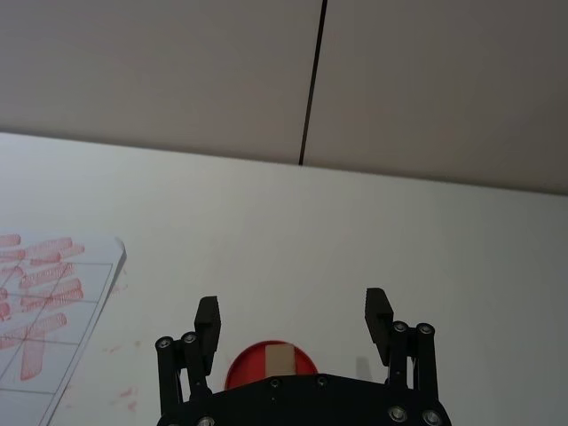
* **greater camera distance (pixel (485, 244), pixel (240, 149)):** pixel (240, 149)
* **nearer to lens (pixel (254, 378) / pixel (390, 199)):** pixel (254, 378)
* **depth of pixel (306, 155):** 0.428 metres
